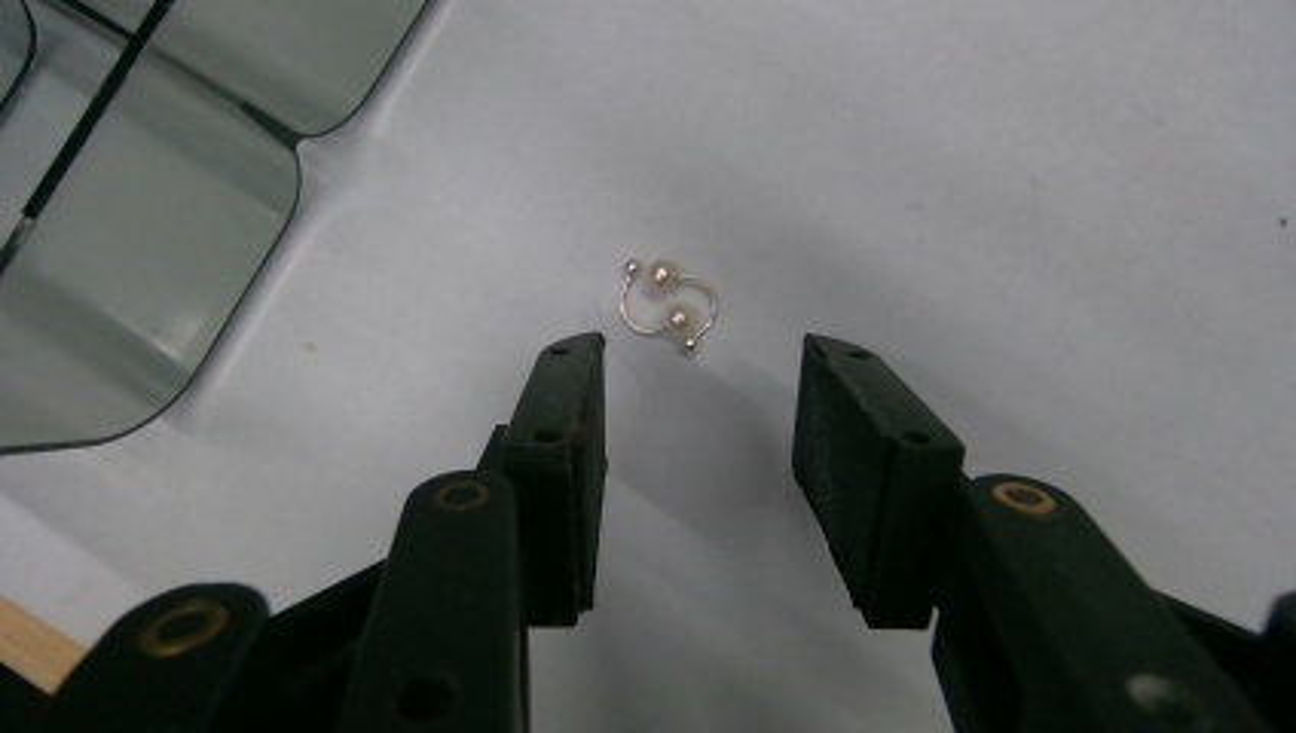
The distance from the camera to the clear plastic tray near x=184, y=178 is 12.3 cm.
